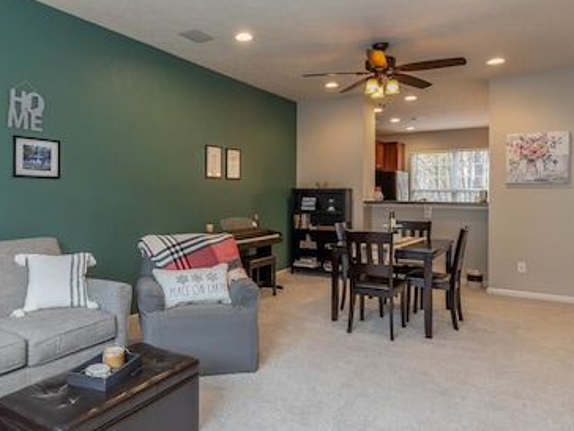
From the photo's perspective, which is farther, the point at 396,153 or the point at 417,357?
the point at 396,153

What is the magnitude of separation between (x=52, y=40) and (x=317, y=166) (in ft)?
14.6

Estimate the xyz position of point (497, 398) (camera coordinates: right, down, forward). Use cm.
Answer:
(124, 110, 303)

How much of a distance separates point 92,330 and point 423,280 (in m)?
2.84

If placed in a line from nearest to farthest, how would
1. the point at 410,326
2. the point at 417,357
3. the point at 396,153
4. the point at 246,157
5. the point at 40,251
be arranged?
the point at 40,251 → the point at 417,357 → the point at 410,326 → the point at 246,157 → the point at 396,153

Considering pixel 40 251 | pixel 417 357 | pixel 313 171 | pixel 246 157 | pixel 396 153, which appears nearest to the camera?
pixel 40 251

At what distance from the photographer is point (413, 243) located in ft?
15.4

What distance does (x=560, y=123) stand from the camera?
571 centimetres

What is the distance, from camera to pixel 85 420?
1654 millimetres

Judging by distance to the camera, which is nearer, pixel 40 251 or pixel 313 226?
pixel 40 251

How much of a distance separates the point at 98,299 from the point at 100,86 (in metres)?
1.95

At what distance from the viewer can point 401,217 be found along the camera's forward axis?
718 centimetres

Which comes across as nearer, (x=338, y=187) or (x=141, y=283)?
(x=141, y=283)

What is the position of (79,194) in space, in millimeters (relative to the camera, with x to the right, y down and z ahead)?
(-1769, -175, 3664)

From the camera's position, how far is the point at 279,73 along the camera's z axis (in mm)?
5524

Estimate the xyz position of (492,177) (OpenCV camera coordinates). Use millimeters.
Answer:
(2497, -482, 6124)

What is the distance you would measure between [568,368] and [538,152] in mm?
3010

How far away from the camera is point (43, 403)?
1.72 meters

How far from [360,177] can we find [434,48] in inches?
96.9

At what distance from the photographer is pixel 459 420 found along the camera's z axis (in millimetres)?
2712

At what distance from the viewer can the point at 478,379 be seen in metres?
3.31

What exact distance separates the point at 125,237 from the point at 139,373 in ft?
7.52

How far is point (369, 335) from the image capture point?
4.13 meters
